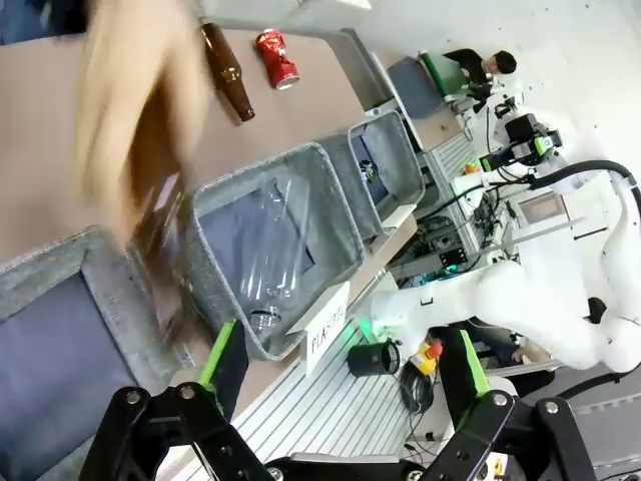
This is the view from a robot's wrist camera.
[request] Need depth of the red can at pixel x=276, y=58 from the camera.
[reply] 0.63m
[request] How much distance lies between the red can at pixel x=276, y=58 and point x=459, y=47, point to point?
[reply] 1.91m
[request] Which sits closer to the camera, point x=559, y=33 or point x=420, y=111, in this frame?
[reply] point x=420, y=111
